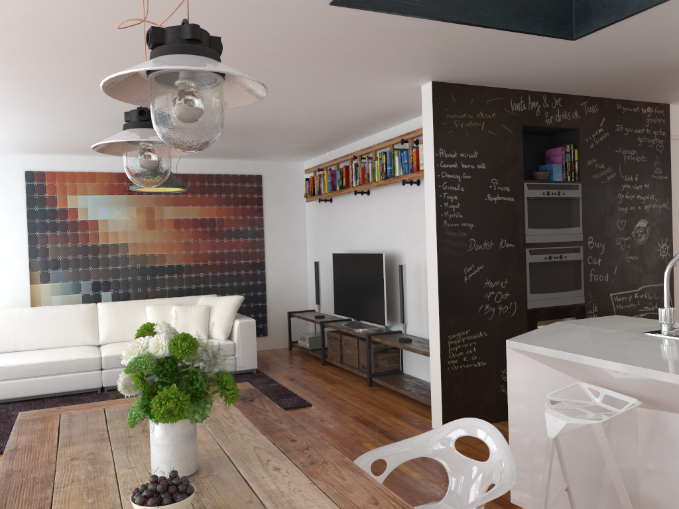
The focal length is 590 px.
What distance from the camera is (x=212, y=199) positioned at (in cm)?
751

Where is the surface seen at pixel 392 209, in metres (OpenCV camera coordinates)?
(0.52, -0.45, 5.85)

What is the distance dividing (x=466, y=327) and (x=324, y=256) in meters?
3.43

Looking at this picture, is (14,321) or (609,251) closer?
(609,251)

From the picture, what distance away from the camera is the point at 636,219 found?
499cm

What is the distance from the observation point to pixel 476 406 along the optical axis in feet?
14.2

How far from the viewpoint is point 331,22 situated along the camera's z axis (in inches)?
118

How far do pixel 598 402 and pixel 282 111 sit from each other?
3.49 m

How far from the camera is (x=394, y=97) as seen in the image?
4.58 meters

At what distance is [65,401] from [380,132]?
397 cm

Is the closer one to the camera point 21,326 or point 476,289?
point 476,289

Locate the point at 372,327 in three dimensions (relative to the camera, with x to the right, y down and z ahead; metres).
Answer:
(0.35, 0.77, 6.22)

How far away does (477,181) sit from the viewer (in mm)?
4316

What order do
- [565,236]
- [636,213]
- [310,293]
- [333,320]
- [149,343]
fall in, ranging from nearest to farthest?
[149,343]
[565,236]
[636,213]
[333,320]
[310,293]

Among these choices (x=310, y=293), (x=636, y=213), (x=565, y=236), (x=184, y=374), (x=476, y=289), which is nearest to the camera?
(x=184, y=374)

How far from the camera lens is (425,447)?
226 cm

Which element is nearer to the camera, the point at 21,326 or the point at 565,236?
the point at 565,236

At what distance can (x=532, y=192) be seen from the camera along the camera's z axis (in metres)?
4.52

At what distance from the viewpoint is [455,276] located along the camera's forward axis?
13.9 feet

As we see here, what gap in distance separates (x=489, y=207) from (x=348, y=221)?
2.63 meters

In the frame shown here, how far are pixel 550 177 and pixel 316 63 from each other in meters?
2.15

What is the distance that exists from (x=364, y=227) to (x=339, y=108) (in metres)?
1.81

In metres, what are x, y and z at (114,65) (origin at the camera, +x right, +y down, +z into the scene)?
(-1.36, -1.15, 3.56)
